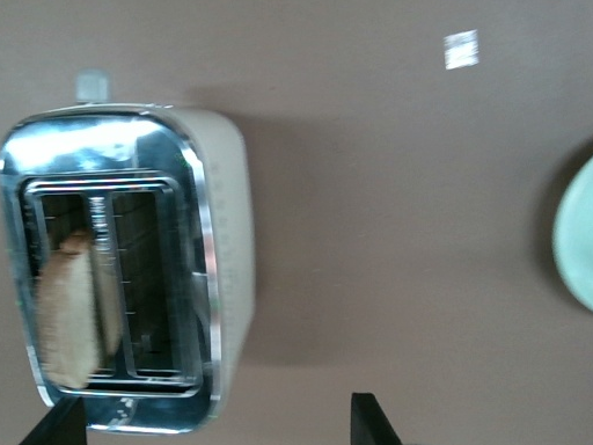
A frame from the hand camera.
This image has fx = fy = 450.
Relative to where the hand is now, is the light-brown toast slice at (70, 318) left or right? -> left
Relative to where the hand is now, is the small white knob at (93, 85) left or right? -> left
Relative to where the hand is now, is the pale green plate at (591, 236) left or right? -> right
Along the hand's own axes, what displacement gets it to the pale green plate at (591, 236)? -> 33.7 centimeters right; 3.8 centimeters up; 26.6 centimeters forward
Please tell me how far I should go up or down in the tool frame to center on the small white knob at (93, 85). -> 19.2 centimeters up
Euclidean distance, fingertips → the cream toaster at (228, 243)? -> roughly 19.0 centimeters
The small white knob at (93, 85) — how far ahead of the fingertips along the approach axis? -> roughly 32.0 centimeters
